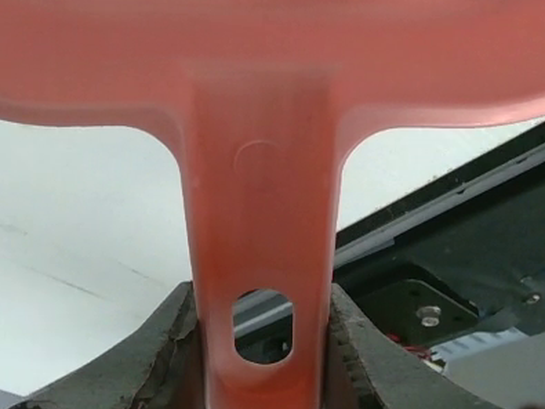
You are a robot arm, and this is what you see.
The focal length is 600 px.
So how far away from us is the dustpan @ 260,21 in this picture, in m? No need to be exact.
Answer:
around 0.11 meters
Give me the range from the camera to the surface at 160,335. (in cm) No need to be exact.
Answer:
around 10 centimeters
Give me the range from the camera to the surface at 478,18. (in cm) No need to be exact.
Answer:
around 11 centimeters
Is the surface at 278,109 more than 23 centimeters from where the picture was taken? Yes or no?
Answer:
no
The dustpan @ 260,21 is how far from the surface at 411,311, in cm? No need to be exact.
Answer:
around 26 centimeters
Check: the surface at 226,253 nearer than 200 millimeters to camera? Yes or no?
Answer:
yes
